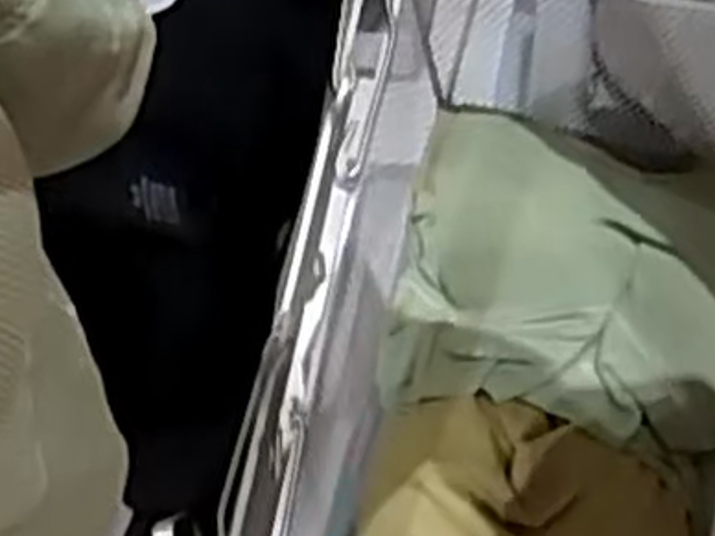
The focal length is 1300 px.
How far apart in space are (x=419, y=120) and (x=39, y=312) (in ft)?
1.510

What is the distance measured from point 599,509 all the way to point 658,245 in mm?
135

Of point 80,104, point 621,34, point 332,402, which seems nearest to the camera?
point 80,104

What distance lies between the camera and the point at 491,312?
0.661 meters

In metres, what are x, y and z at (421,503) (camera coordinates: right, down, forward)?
(0.030, 0.113, 0.613)

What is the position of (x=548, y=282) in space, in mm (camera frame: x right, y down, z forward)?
(96, 8, 654)

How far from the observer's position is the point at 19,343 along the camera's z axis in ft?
1.089

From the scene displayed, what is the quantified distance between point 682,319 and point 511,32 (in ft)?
0.777

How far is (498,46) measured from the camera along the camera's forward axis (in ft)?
2.634

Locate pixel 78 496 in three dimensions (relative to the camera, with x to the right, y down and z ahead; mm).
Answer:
(-78, 64, 360)

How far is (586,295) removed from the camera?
655 millimetres

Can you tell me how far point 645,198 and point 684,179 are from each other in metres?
0.031

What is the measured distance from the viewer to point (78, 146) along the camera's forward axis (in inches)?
16.44

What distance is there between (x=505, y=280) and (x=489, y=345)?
34mm

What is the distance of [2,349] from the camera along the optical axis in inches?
12.72

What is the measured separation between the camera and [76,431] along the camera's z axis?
14.06 inches

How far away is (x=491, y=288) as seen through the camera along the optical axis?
0.662m

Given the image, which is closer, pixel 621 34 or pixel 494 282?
pixel 494 282

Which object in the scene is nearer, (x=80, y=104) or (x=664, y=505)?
(x=80, y=104)

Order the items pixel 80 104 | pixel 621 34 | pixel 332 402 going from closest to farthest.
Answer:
pixel 80 104 < pixel 332 402 < pixel 621 34

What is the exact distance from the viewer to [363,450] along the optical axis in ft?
2.135
